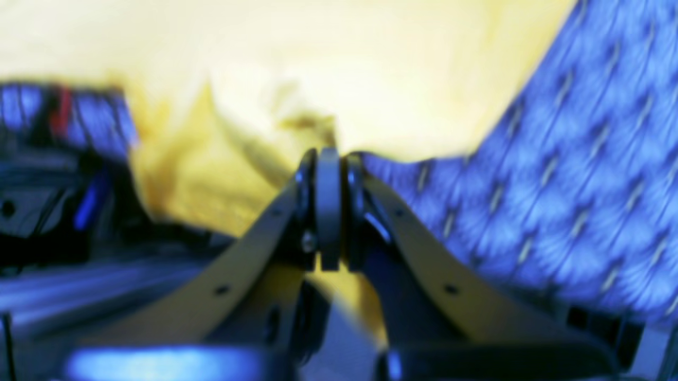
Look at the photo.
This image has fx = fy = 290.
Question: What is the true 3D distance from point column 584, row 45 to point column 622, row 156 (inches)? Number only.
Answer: 2.4

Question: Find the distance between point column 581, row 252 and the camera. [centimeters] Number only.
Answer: 14.5

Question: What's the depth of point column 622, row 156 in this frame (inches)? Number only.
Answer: 5.7

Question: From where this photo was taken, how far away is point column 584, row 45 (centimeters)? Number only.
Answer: 15.1

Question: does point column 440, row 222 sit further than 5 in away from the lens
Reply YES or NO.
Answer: YES

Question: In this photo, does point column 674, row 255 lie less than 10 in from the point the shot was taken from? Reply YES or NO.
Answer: YES

